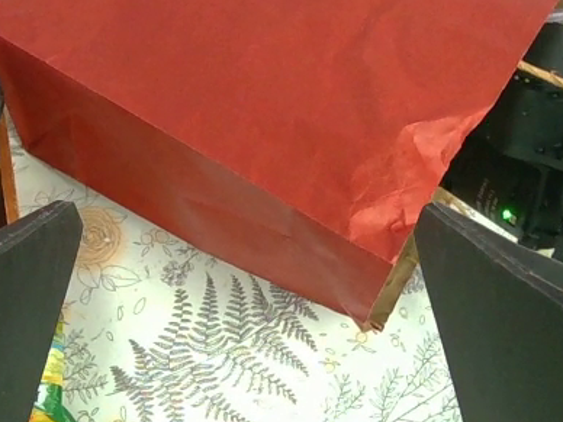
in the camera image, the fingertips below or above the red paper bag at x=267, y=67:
Below.
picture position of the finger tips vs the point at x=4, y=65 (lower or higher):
Lower.
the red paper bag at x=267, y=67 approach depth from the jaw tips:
12.9 cm.
